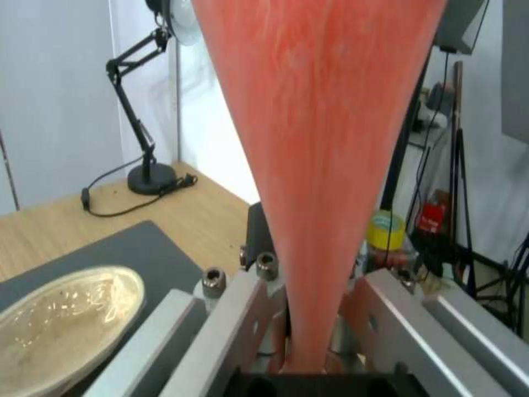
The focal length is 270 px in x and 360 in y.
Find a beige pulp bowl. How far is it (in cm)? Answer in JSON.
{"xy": [59, 331], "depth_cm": 37.7}
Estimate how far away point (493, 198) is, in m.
1.981
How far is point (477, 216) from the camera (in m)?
2.073
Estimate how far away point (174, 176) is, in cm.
76.8
